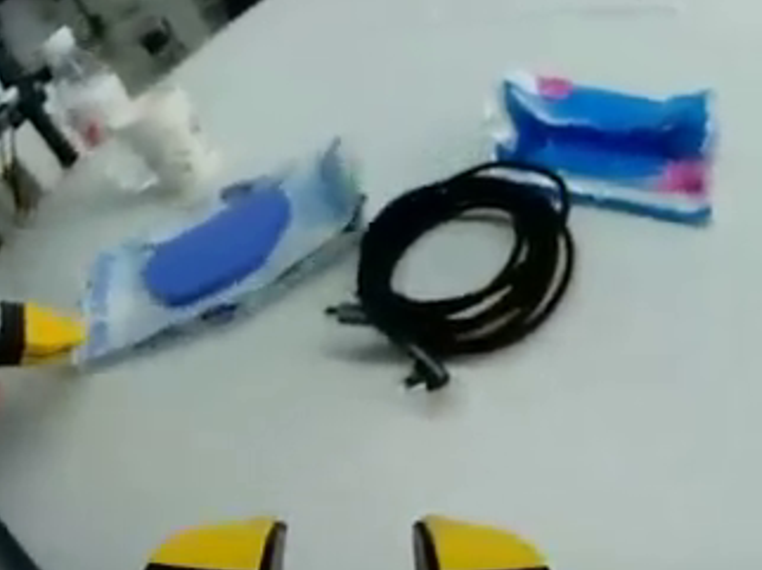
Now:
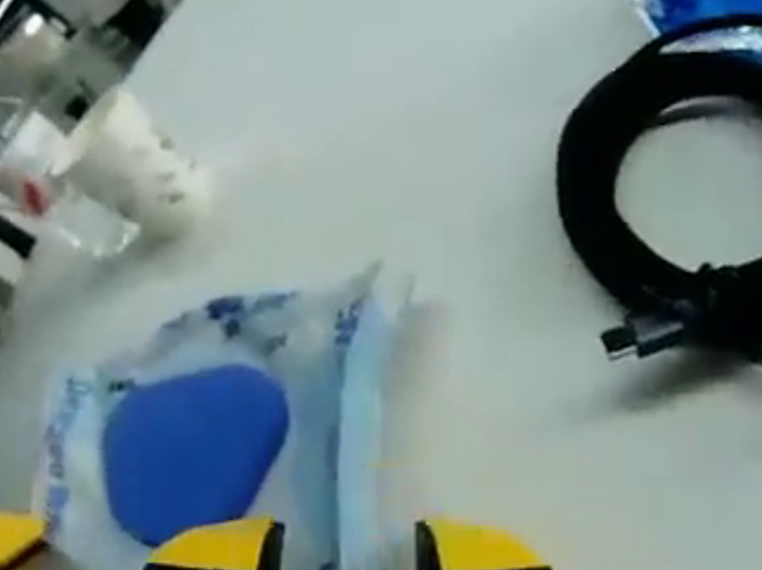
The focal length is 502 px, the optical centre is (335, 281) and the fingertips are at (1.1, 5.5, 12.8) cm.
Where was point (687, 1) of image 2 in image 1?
[536, 143]
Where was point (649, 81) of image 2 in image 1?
[459, 190]
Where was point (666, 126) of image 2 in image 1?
[462, 221]
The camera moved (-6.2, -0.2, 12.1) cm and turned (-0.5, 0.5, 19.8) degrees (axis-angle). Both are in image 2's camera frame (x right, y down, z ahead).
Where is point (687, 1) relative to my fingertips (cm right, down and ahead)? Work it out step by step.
Same point in image 1: (536, 143)
Lens distortion: too large to triangulate
Depth by eye: about 14.0 cm
Right of the camera: about 14.0 cm
Down from the camera: about -11.2 cm
Offset = (right, down, depth) - fingertips = (14.0, -11.2, 14.0) - (1.1, 5.5, 12.8) = (12.9, -16.7, 1.2) cm
Would the fingertips close on that exact spot? no
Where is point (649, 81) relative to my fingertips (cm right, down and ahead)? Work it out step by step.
Same point in image 1: (459, 190)
Lens distortion: too large to triangulate
Depth by eye: about 13.5 cm
Right of the camera: about 10.5 cm
Down from the camera: about -6.7 cm
Offset = (right, down, depth) - fingertips = (10.5, -6.7, 13.5) - (1.1, 5.5, 12.8) = (9.4, -12.2, 0.7) cm
Would the fingertips close on that exact spot? no
